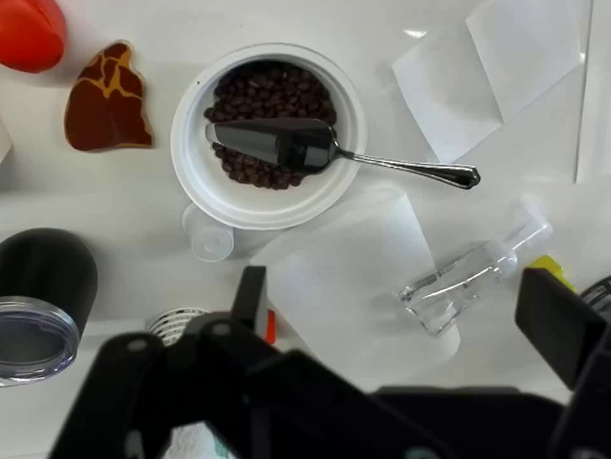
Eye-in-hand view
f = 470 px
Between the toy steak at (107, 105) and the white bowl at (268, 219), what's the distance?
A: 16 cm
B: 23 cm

A

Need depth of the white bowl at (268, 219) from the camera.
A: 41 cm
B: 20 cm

A

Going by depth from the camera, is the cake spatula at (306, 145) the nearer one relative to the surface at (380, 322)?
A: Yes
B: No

A

